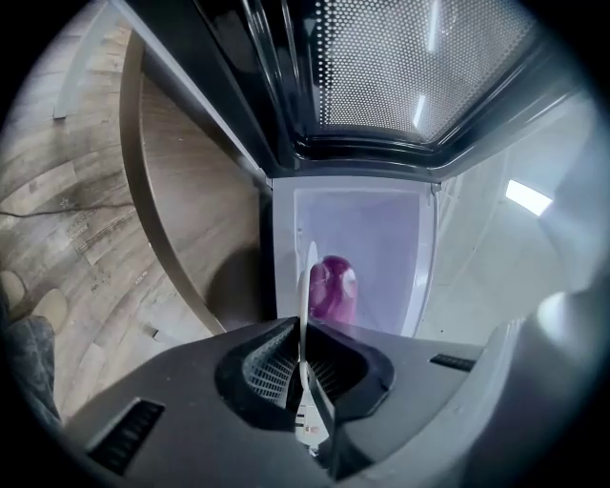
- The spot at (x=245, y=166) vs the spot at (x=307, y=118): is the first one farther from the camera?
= Yes.
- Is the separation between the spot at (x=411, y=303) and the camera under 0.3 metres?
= Yes.
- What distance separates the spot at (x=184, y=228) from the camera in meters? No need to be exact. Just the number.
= 0.07
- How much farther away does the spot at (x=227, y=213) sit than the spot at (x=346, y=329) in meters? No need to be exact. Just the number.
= 0.03
